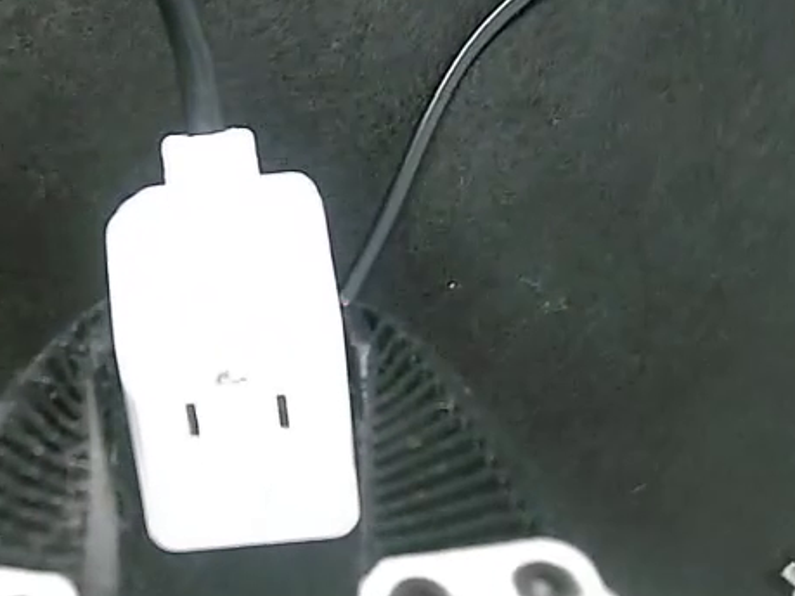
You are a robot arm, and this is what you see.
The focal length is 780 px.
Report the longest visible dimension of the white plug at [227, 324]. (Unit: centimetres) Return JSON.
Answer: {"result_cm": 5.8}
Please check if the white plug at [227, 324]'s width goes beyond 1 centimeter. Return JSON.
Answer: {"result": true}
